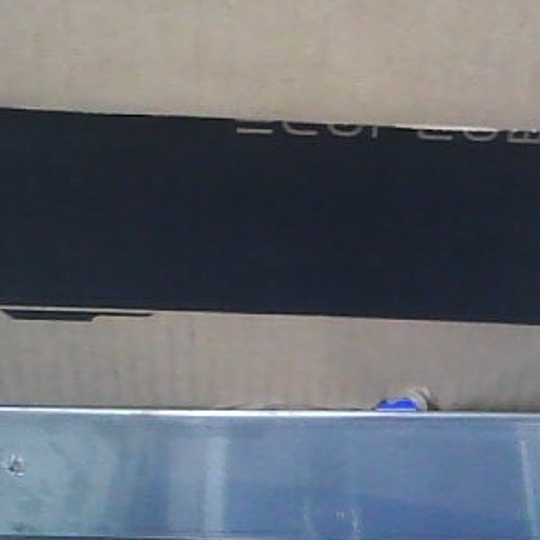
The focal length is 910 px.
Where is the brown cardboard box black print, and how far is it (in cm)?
(4, 115), 24.5 cm
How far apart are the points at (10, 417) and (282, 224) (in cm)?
12.0
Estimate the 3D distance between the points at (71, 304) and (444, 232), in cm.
11.5
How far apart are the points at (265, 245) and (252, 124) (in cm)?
4.0
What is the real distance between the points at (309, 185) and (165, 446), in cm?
11.4
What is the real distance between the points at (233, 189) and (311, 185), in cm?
2.2
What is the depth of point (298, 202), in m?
0.26
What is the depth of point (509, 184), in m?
0.25
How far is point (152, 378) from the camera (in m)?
0.29
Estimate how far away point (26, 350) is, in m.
0.29
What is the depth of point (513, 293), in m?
0.28
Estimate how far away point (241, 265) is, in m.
0.27
